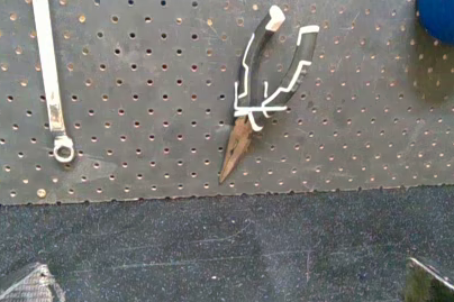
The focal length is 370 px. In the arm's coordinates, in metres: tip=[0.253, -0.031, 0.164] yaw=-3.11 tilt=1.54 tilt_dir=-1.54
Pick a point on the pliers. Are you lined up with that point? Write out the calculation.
Pliers: at (260, 92)
Going straight down, the gripper lands: below the image
Offset right in the image ≈ 0.025 m
Offset up in the image ≈ 0.256 m
Image right, in the arm's axes = (cos(yaw), sin(yaw)) = (cos(-3.11), sin(-3.11)) = (-1.000, -0.032)
Image up, in the arm's axes = (-sin(yaw), cos(yaw)) = (0.032, -1.000)
Move = offset right × image right + offset up × image up = 0.025 × (-1.000, -0.032) + 0.256 × (0.032, -1.000) = (-0.017, -0.257) m
Goal = tip + move = (0.253, -0.031) + (-0.017, -0.257) = (0.236, -0.288) m
Length of the move = √((-0.017)² + (-0.257)²) = 0.258 m
Lined up (within 0.02 m)? 0.258 ≥ 0.02, so no
